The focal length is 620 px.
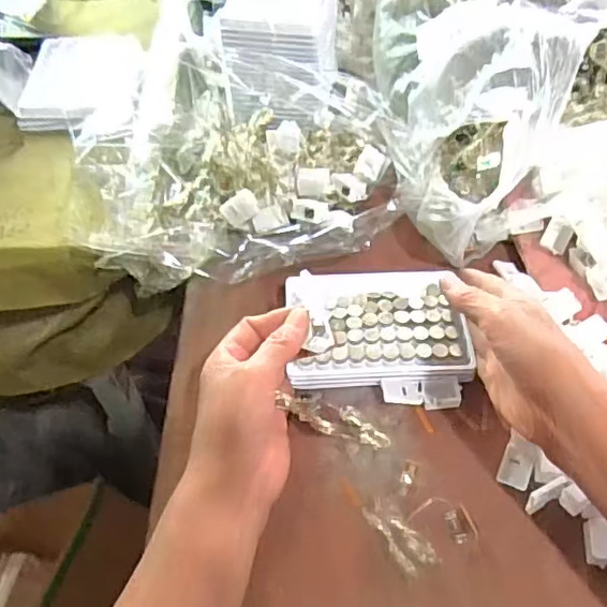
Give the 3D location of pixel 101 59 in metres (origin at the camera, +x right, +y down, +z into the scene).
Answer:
(-0.192, -0.232, 0.650)

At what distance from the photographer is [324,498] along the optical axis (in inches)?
14.81

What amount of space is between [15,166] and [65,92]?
95mm

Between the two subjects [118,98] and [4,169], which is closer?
[4,169]

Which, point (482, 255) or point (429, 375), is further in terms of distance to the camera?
point (482, 255)

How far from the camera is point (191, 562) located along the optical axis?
29.2cm

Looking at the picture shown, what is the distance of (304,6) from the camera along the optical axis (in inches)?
23.66

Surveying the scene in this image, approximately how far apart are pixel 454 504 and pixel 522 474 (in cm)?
5.0

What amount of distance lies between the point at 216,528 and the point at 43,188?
352 millimetres

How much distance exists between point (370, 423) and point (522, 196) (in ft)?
0.82

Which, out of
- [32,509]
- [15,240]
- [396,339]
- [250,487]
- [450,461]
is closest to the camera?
[250,487]

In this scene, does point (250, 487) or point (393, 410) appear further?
point (393, 410)

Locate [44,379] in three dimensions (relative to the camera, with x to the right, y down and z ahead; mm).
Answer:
(-246, 75, 616)

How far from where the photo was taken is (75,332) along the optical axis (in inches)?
22.50

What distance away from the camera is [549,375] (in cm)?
30.2

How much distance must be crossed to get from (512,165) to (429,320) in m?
0.12

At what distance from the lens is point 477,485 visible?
373 mm

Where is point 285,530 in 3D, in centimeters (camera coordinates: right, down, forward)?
(-1.1, 13.7, 36.2)

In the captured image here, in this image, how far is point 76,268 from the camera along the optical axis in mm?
493

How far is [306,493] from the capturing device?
37.8 centimetres

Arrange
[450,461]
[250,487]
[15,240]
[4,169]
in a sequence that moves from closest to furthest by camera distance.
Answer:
[250,487], [450,461], [15,240], [4,169]

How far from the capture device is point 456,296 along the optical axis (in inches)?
14.27

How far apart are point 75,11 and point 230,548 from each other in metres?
0.67
